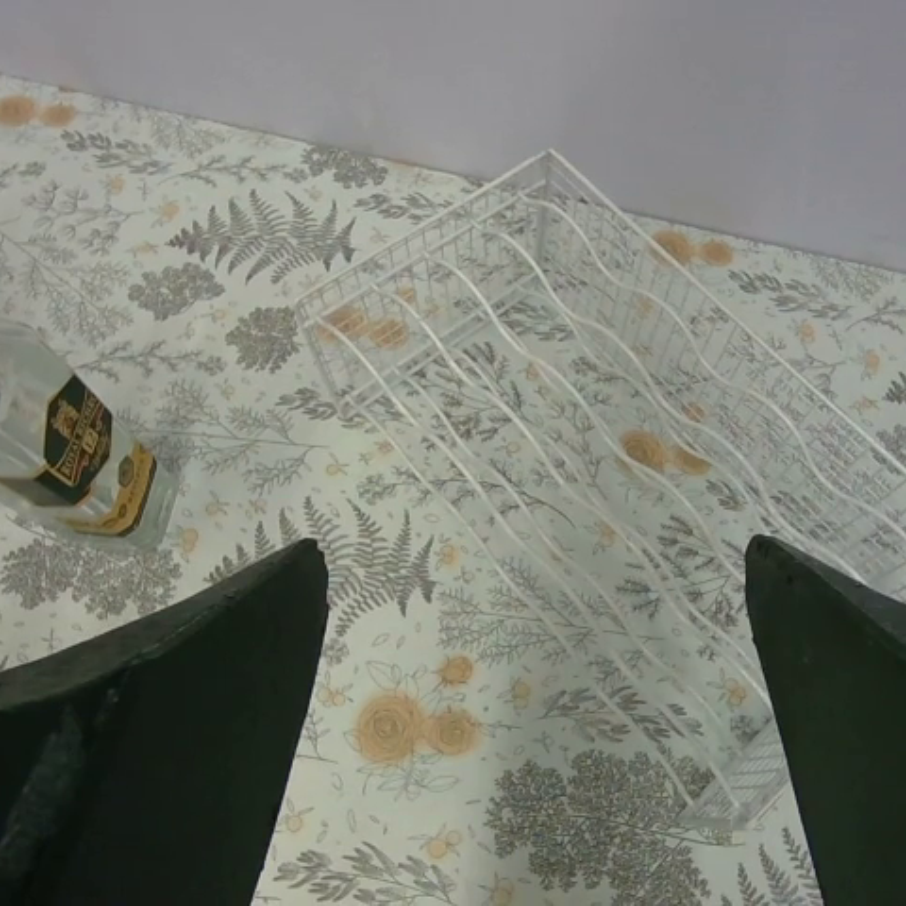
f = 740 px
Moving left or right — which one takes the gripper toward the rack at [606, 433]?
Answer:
right
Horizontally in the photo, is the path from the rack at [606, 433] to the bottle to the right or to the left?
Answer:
left
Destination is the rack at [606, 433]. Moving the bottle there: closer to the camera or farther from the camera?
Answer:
farther
